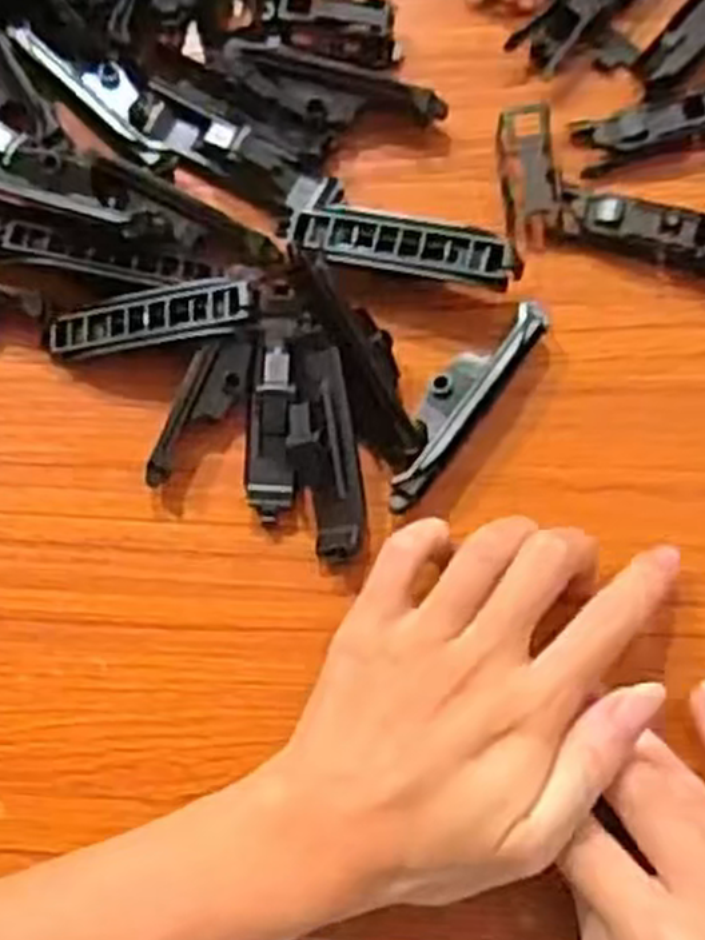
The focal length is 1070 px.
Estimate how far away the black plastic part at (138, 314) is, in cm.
36.9
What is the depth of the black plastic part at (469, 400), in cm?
35.7
